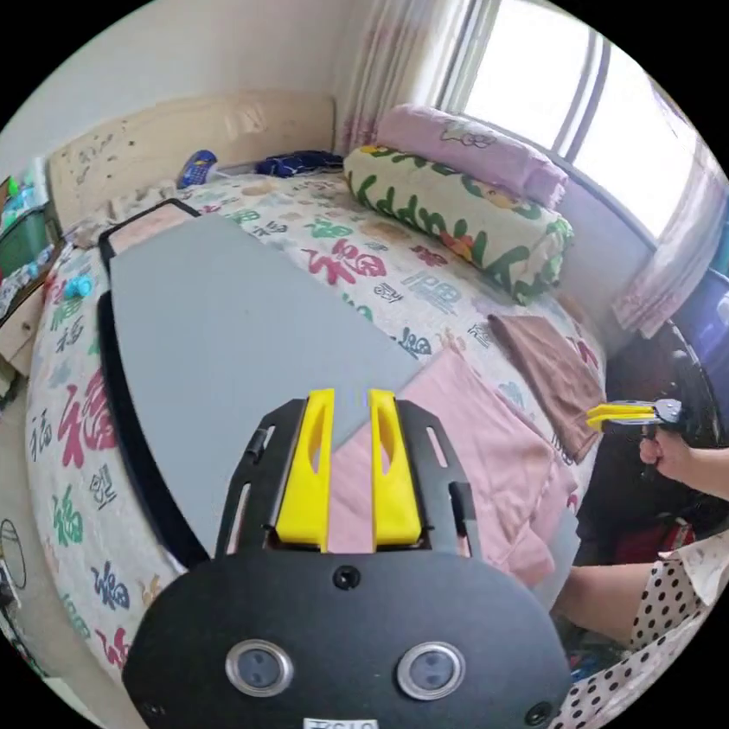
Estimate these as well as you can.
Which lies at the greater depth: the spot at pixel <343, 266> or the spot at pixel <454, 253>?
The spot at pixel <454, 253> sits farther back.
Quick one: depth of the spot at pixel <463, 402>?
I'd estimate 0.443 m.
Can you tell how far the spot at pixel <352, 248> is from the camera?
It's 0.745 m away.
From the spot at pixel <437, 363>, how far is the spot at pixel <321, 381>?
About 0.237 m apart.
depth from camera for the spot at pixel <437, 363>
0.488 m from the camera.
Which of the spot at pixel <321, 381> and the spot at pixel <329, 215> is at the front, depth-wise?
The spot at pixel <321, 381> is closest.
